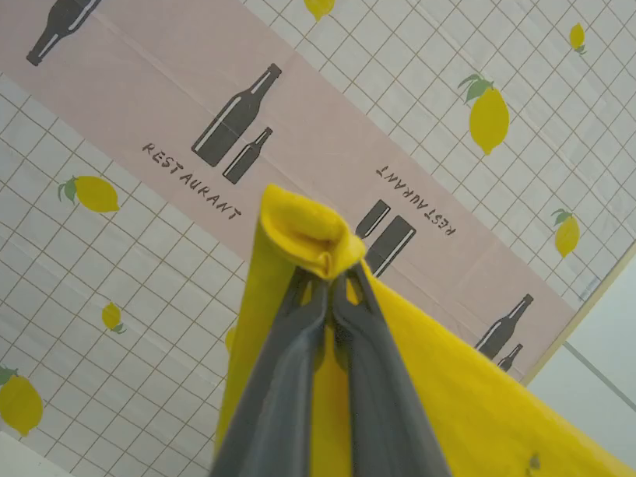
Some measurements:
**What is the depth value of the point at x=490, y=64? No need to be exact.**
61 centimeters.

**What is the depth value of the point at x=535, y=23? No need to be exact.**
61 centimeters.

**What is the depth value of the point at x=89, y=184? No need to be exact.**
58 centimeters.

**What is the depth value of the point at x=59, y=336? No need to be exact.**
61 centimeters.

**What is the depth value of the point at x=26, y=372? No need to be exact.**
61 centimeters.

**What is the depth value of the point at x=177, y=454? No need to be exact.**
65 centimeters.

